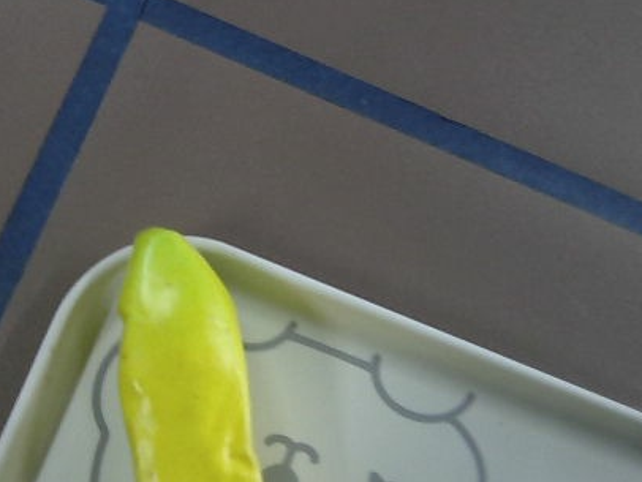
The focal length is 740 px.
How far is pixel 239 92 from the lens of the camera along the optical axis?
0.211m

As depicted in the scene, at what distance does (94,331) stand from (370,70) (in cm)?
10.9

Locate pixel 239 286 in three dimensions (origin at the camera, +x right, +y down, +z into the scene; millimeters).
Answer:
(-22, 13, 201)

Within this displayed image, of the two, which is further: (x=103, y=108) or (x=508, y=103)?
(x=508, y=103)

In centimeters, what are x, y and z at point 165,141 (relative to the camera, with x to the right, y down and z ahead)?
(-4.4, -2.8, 20.5)

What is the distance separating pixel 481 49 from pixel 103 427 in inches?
6.09

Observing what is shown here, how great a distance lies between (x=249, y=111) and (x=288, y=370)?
7.5cm

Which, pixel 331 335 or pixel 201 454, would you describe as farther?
pixel 331 335

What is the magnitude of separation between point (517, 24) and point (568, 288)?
81 millimetres

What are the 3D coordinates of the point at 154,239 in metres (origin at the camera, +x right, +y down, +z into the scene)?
(-0.040, 0.000, 0.175)

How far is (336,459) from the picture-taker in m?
0.203

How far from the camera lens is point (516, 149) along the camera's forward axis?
0.226 meters

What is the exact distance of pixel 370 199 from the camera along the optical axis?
215 millimetres

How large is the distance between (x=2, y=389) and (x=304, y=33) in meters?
0.131

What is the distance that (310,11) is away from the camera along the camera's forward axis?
21.8 cm

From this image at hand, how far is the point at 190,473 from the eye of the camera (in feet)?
0.535

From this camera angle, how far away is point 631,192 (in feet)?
0.756

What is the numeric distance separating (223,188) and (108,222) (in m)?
0.034

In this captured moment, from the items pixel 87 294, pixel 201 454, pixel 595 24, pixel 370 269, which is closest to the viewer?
pixel 201 454

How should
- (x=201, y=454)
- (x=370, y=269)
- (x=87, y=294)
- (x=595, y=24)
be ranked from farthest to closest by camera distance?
(x=595, y=24)
(x=370, y=269)
(x=87, y=294)
(x=201, y=454)

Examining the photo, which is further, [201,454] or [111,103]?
[111,103]

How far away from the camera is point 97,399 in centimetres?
19.2

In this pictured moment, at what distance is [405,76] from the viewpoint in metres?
0.221
